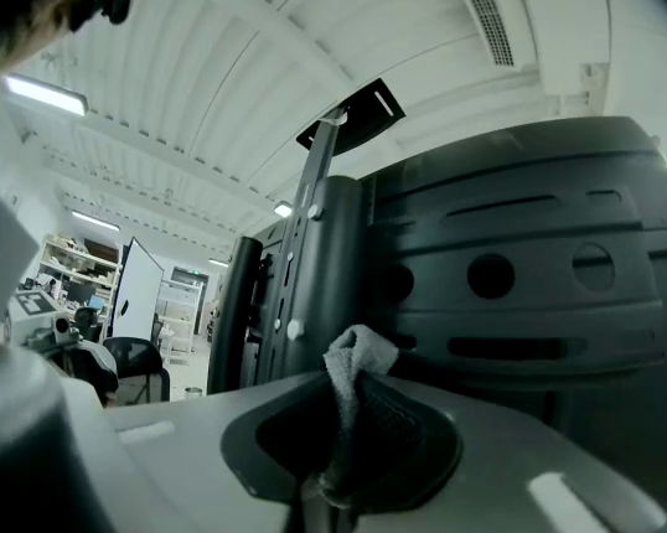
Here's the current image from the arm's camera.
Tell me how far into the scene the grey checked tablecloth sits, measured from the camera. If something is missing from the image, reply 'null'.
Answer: null
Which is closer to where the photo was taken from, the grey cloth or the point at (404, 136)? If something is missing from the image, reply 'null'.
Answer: The grey cloth
